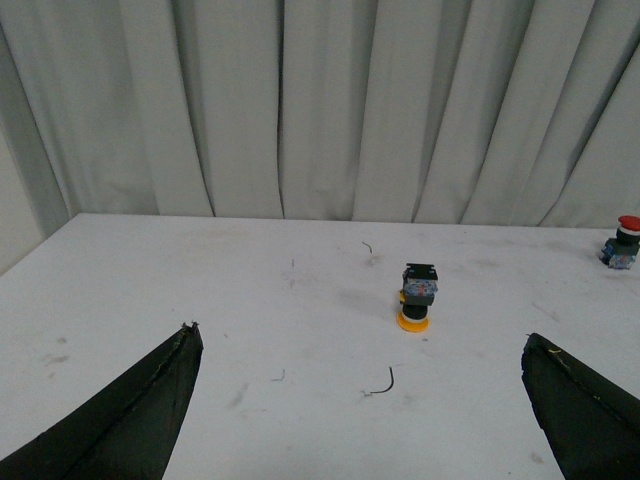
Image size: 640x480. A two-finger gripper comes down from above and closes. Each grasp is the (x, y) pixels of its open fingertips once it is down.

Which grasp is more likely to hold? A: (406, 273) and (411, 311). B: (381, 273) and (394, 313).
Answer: A

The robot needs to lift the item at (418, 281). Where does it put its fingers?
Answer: [[397, 283], [440, 303]]

